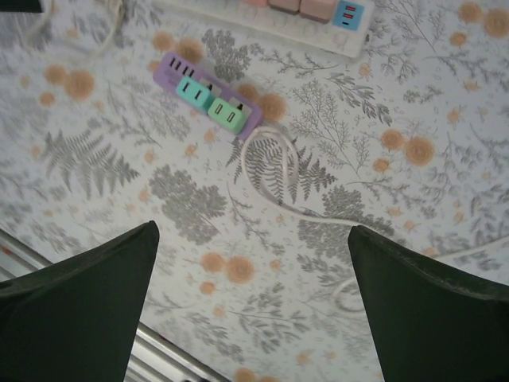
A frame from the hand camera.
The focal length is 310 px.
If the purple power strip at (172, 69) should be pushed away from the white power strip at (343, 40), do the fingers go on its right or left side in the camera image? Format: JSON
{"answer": "right"}
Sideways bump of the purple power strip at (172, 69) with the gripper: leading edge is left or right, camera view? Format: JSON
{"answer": "left"}
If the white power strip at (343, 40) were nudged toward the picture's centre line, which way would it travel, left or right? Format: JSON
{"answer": "left"}
